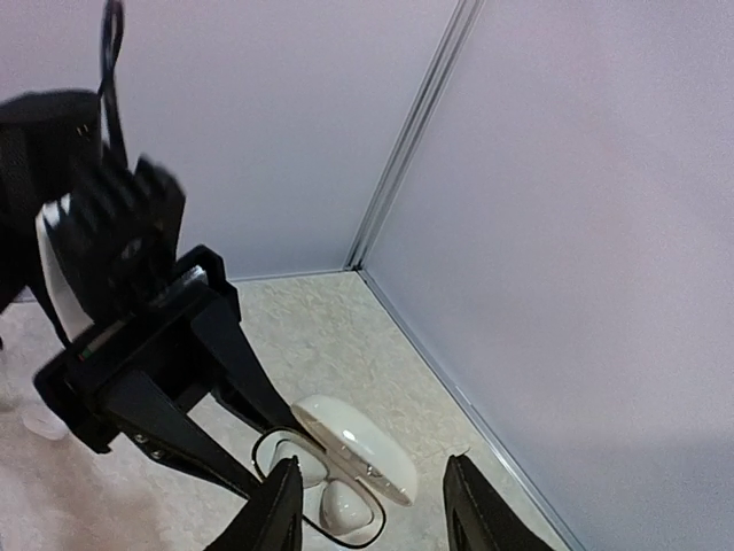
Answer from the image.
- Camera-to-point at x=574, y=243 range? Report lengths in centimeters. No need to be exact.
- 51 cm
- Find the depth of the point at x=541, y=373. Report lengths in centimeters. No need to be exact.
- 56 cm
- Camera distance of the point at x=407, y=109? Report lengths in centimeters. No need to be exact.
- 70 cm
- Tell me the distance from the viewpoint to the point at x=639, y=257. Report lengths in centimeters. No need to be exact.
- 43 cm
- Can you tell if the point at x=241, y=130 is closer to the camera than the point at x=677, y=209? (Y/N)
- N
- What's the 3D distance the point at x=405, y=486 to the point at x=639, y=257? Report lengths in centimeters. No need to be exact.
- 48 cm
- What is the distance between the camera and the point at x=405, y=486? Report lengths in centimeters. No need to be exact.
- 11 cm
